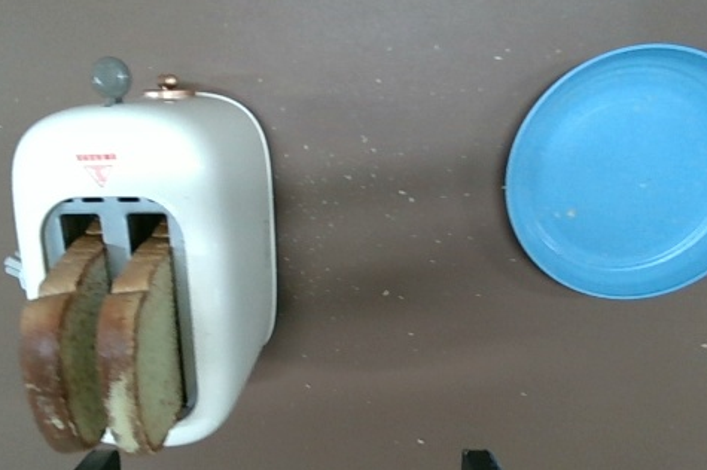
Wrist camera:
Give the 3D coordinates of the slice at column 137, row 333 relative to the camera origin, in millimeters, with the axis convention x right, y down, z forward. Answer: (-95, 44, 286)
